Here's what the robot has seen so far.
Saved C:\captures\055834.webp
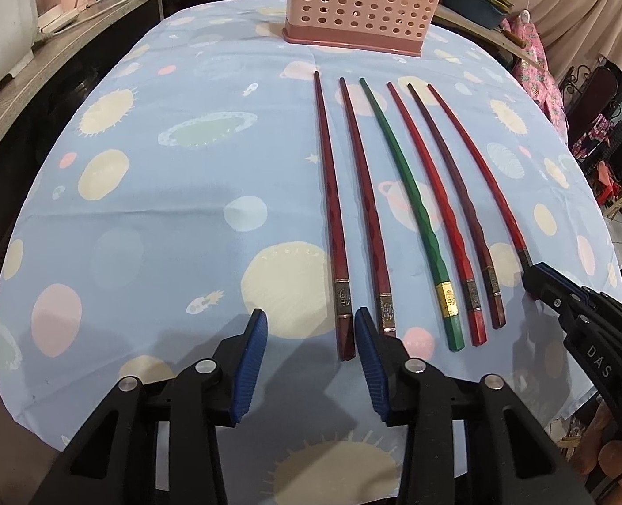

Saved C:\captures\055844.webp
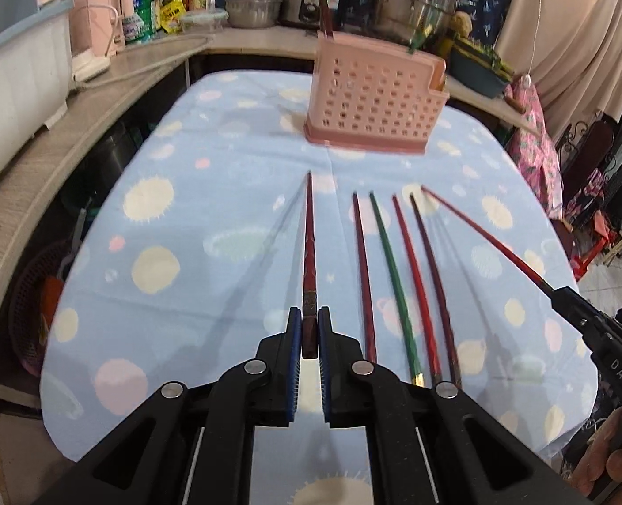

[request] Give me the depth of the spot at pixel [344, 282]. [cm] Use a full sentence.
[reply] The camera is separated from the spot at pixel [344, 282] by 23.6 cm.
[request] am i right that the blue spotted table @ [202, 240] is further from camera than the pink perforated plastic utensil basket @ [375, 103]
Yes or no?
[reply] no
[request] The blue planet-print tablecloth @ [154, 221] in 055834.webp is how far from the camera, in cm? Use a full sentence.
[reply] From the lens, the blue planet-print tablecloth @ [154, 221] in 055834.webp is about 14.1 cm away.
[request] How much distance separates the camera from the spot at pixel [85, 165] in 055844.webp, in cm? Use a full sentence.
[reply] Looking through the camera, the spot at pixel [85, 165] in 055844.webp is about 38.5 cm away.
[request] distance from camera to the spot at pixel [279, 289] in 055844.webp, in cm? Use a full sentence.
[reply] The z-distance from the camera to the spot at pixel [279, 289] in 055844.webp is 22.4 cm.
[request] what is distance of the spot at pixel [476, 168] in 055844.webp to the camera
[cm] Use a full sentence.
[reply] From the lens, the spot at pixel [476, 168] in 055844.webp is about 38.6 cm away.
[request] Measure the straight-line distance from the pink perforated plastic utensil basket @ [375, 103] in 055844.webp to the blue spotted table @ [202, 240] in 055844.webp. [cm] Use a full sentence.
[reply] Going straight from the pink perforated plastic utensil basket @ [375, 103] in 055844.webp to the blue spotted table @ [202, 240] in 055844.webp covers 25.9 cm.
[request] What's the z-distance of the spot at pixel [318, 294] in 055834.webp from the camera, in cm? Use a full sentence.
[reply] The camera is separated from the spot at pixel [318, 294] in 055834.webp by 13.6 cm.
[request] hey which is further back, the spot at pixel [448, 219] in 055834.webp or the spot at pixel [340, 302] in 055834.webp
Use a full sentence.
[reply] Depth comparison of the spot at pixel [448, 219] in 055834.webp and the spot at pixel [340, 302] in 055834.webp: the farther is the spot at pixel [448, 219] in 055834.webp.
